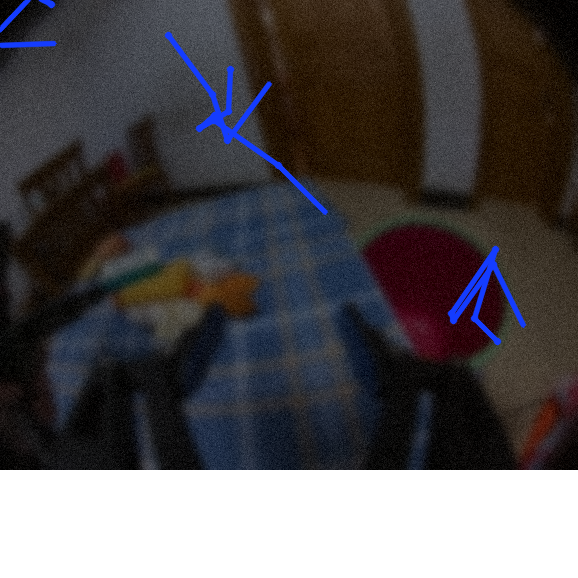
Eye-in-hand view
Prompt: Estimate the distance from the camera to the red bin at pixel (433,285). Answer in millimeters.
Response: 346

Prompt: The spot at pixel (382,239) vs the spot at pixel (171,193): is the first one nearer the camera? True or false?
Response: true

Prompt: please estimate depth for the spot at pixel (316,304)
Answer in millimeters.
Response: 222

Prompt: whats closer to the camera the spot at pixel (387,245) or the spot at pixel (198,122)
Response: spot at pixel (387,245)

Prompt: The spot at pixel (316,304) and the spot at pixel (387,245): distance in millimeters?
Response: 177

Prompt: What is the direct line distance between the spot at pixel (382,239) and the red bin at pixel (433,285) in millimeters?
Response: 155

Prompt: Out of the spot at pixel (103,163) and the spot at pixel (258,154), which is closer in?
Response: spot at pixel (103,163)

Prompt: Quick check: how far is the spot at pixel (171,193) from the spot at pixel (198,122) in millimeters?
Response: 700

